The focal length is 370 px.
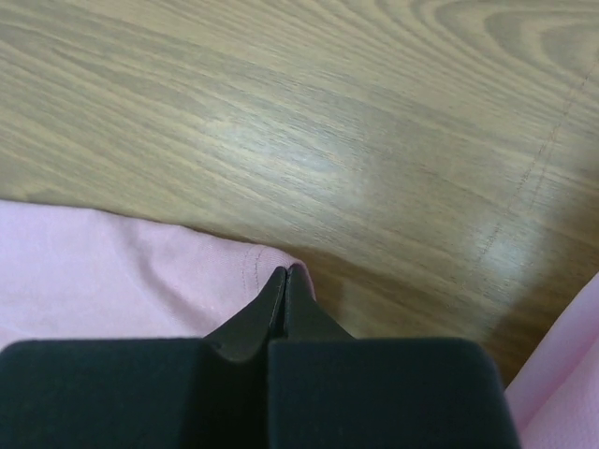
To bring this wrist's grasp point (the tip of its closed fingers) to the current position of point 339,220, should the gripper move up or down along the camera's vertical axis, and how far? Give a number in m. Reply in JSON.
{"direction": "up", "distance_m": 0.023}

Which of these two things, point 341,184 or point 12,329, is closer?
point 341,184

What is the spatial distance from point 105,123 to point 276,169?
0.116 metres

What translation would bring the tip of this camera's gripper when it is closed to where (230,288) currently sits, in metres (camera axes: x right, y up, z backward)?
(-0.031, -0.013, -0.041)

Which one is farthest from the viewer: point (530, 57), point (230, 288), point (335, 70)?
point (230, 288)

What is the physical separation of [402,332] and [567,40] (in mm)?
132

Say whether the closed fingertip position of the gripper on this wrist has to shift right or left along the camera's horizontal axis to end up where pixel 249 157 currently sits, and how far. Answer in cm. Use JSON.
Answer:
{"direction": "left", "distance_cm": 2.0}

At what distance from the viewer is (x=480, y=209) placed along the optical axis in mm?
150

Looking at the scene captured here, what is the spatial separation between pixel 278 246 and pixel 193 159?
67 mm

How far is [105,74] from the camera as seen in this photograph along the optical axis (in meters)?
0.215

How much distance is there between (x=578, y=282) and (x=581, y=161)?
4.6 cm

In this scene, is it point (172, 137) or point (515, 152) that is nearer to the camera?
point (515, 152)

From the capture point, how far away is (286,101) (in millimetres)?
176

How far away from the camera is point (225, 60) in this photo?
18.7cm

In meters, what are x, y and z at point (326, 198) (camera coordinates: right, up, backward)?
(0.011, 0.013, -0.173)

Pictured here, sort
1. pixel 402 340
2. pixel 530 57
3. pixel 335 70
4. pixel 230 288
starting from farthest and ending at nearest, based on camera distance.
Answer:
pixel 230 288, pixel 335 70, pixel 530 57, pixel 402 340

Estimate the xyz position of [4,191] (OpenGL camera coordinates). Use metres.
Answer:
(-0.209, 0.025, -0.254)

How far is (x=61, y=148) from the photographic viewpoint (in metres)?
0.232

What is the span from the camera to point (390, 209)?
0.163m

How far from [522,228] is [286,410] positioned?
14.6 centimetres

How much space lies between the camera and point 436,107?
15.3cm

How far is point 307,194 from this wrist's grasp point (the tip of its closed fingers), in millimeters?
45

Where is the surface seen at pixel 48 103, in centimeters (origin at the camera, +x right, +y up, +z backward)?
(-16.3, 7.9, -23.4)

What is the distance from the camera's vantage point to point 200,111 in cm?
19.4

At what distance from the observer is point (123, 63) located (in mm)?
210

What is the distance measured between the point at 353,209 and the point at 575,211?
0.283 feet
